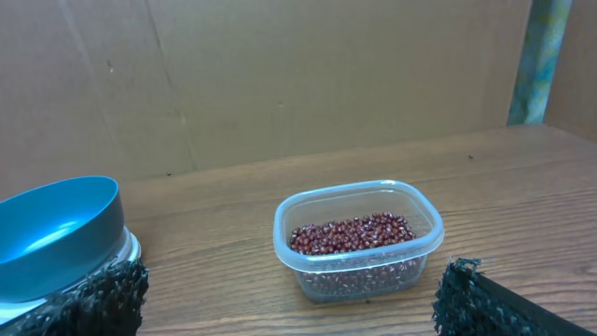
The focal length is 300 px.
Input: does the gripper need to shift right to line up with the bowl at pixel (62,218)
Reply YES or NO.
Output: NO.
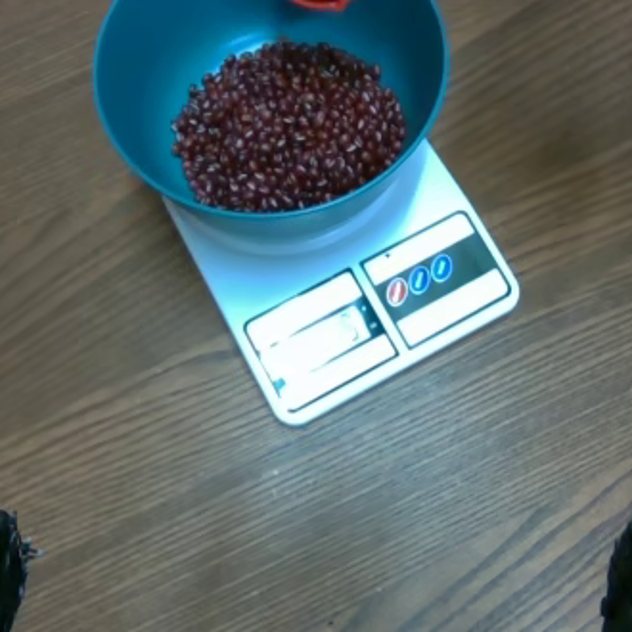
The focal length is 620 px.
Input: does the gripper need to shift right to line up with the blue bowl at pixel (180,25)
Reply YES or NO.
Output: NO.
